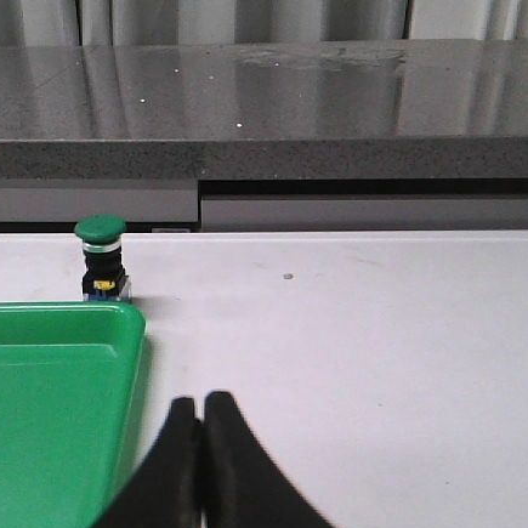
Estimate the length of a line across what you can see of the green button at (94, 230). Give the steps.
Actual span ~ 3.6 cm
Opposite edges: (76, 233), (125, 226)
Span in pixels = sqrt((125 - 76)**2 + (233 - 226)**2) = 49 px
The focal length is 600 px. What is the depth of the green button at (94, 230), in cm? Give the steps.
Depth = focal length * actual span / span in pixels = 600 * 3.6 / 49 = 44.1 cm
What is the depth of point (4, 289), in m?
0.52
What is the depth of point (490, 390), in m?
0.39
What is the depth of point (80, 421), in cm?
37.1
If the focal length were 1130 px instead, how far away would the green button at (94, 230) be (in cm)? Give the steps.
Depth = focal length * actual span / span in pixels = 1130 * 3.6 / 49 = 83.0 cm
